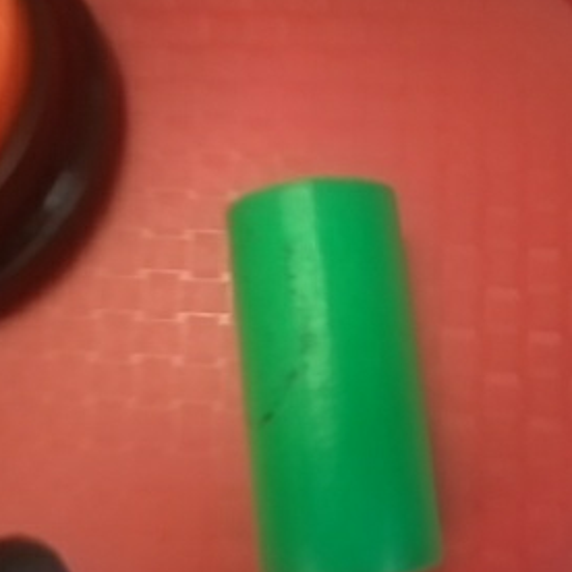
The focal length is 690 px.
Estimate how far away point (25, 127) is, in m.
0.120
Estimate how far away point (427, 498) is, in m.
0.111
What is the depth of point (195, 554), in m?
0.128
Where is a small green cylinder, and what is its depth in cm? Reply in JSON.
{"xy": [334, 403], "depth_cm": 10.7}
